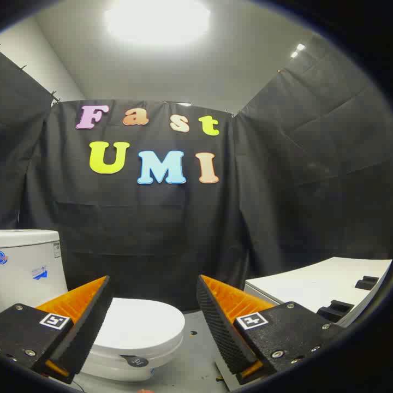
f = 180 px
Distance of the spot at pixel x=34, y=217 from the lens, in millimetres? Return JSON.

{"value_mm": 898}

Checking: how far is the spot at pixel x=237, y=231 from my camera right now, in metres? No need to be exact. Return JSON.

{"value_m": 1.37}

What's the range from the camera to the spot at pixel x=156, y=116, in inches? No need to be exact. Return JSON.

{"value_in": 65}

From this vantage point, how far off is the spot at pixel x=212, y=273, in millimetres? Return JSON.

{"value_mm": 1286}

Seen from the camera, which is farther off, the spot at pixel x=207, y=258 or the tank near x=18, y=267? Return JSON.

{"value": "spot at pixel x=207, y=258"}

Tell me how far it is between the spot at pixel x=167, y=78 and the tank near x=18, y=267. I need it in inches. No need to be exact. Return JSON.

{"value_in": 149}

